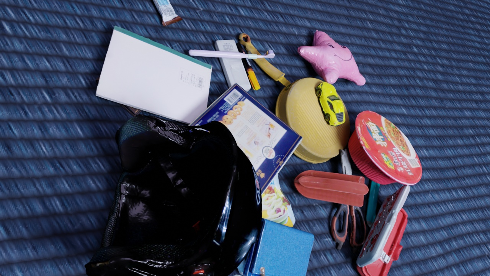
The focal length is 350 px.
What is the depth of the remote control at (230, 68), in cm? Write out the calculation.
Edge pixels: (228, 39), (245, 90)
True size across the line of sight ~ 11.9 cm
Apparent size = sqrt((245 - 228)**2 + (90 - 39)**2) = 54 px
Distance from the camera = focal length * true size / apparent size = 350 * 11.9 / 54 = 77.1 cm
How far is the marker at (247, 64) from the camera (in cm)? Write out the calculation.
Edge pixels: (238, 43), (257, 90)
True size across the line of sight ~ 11.4 cm
Apparent size = sqrt((257 - 238)**2 + (90 - 43)**2) = 51 px
Distance from the camera = focal length * true size / apparent size = 350 * 11.4 / 51 = 78.2 cm
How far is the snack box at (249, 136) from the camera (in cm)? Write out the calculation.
Edge pixels: (214, 101), (282, 166)
True size across the line of sight ~ 18.3 cm
Apparent size = sqrt((282 - 214)**2 + (166 - 101)**2) = 94 px
Distance from the camera = focal length * true size / apparent size = 350 * 18.3 / 94 = 68.1 cm
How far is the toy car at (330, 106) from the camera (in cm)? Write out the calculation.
Edge pixels: (322, 81), (338, 125)
True size across the line of sight ~ 10.6 cm
Apparent size = sqrt((338 - 322)**2 + (125 - 81)**2) = 47 px
Distance from the camera = focal length * true size / apparent size = 350 * 10.6 / 47 = 78.9 cm
